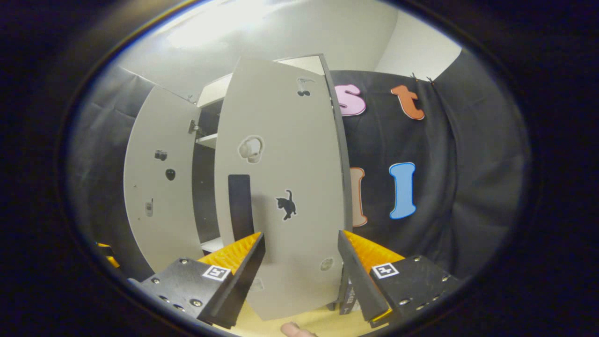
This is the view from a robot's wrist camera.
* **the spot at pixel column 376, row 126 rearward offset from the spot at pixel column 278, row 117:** 38.4 centimetres
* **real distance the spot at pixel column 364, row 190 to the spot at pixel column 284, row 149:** 53.5 centimetres
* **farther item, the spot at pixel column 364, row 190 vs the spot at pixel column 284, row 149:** The spot at pixel column 364, row 190
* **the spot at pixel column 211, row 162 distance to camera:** 56.0 centimetres
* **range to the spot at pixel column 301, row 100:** 31.2 centimetres
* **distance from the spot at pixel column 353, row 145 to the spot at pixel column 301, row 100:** 45.1 centimetres
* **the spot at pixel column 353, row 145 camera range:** 68.3 centimetres
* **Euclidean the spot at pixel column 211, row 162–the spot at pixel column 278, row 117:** 44.6 centimetres
